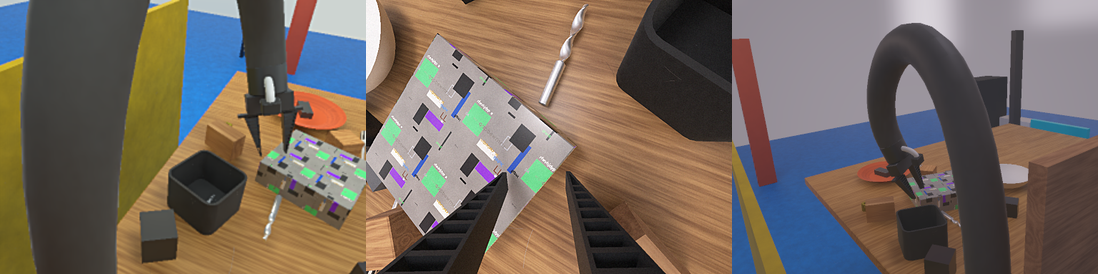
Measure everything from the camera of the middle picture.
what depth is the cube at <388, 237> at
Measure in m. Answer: ~0.155 meters
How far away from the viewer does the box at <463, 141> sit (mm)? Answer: ~135 millimeters
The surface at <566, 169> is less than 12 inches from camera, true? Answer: yes
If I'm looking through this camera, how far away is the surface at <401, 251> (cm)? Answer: ~16.0 centimeters
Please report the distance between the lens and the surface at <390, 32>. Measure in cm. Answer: ~20.1 centimeters
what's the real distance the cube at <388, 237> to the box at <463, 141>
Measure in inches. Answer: ~5.4 inches
